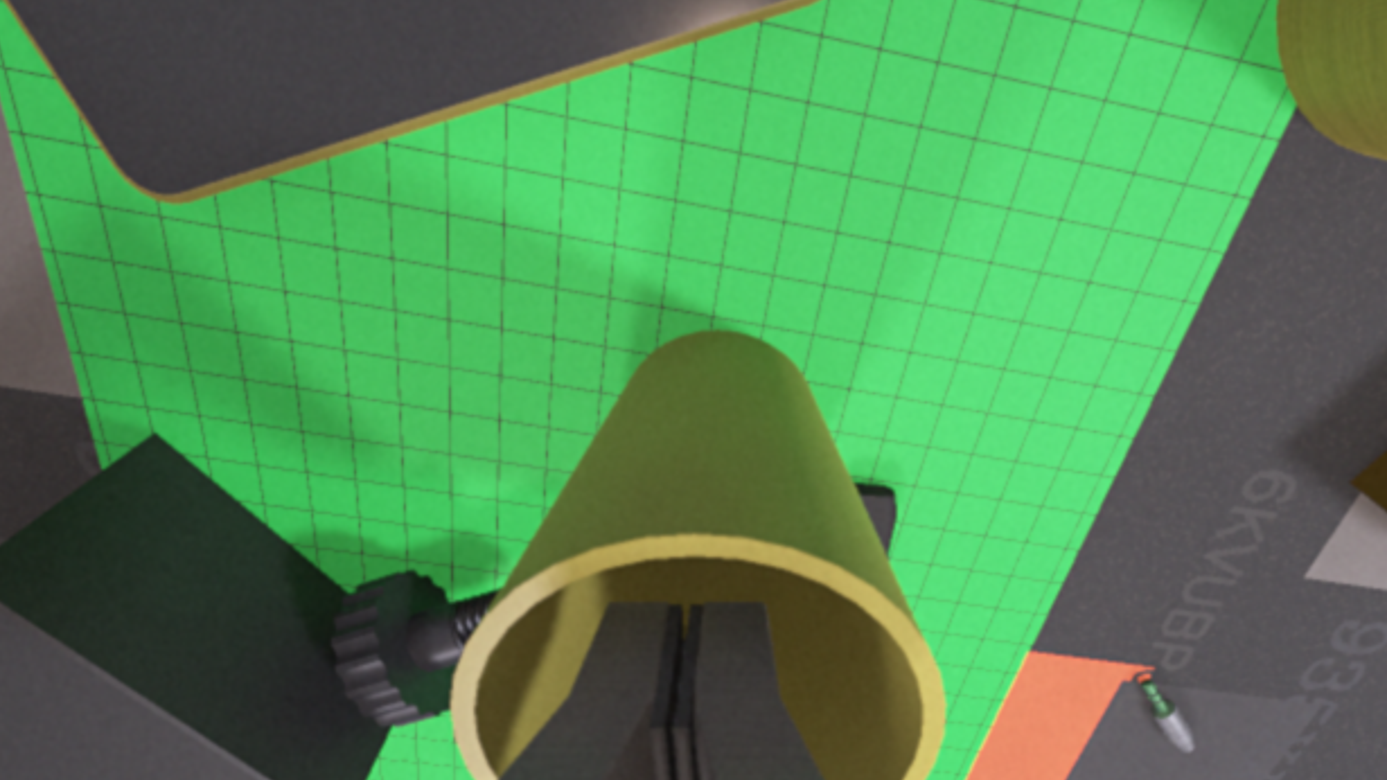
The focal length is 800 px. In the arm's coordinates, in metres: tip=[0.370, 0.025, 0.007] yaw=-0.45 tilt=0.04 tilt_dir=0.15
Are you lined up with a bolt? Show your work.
Bolt: at (404, 645)
Where the gripper would land: (709, 426)
Gap right in the image ≈ -0.076 m
Gap up in the image ≈ -0.048 m
Image right, in the arm's axes = (cos(yaw), sin(yaw)) = (cos(-0.45), sin(-0.45)) = (0.900, -0.435)
Image up, in the arm's axes = (-sin(yaw), cos(yaw)) = (0.435, 0.900)
Move = gap right × image right + gap up × image up = -0.076 × (0.900, -0.435) + (-0.048) × (0.435, 0.900) = (-0.089, -0.010) m
Target = tip + move = (0.370, 0.025) + (-0.089, -0.010) = (0.281, 0.015) m
Distance to move = √((-0.089)² + (-0.010)²) = 0.090 m
Lined up (within 0.02 m)? 0.090 ≥ 0.02, so no
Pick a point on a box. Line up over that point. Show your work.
Box: at (147, 704)
Where the gripper would land: (709, 426)
Gap right in the image ≈ -0.113 m
Gap up in the image ≈ -0.033 m
Image right, in the arm's axes = (cos(yaw), sin(yaw)) = (cos(-0.45), sin(-0.45)) = (0.900, -0.435)
Image up, in the arm's axes = (-sin(yaw), cos(yaw)) = (0.435, 0.900)
Move = gap right × image right + gap up × image up = -0.113 × (0.900, -0.435) + (-0.033) × (0.435, 0.900) = (-0.116, 0.019) m
Target = tip + move = (0.370, 0.025) + (-0.116, 0.019) = (0.254, 0.044) m
Distance to move = √((-0.116)² + 0.019²) = 0.118 m
Already lined up (within 0.02 m)? 0.118 ≥ 0.02, so no
